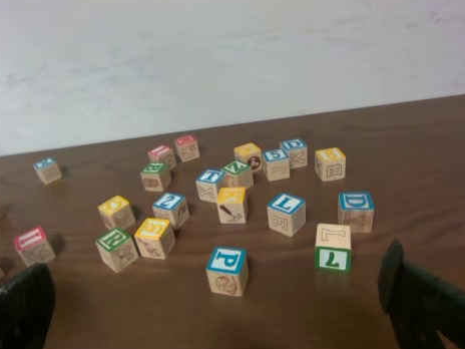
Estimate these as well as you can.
Drawing a vertical divider line midway between the yellow-topped cube located at column 231, row 199 and the green-faced cube located at column 115, row 245, which side of it is the yellow-topped cube located at column 231, row 199 on, right or left?
right
Going sideways from the left border of the picture to the green block located at column 332, row 257, would the path cross the green-faced cube located at column 115, row 245's horizontal position?
yes
Would a robot be mistaken if it reported that the green block located at column 332, row 257 appears left of the yellow-topped cube located at column 231, row 199 in the camera image?
yes
A caption banner slides in from one edge of the photo. From which edge, bottom or top, must it come to cover the yellow-topped cube located at column 231, row 199 before the green block located at column 332, row 257?
top
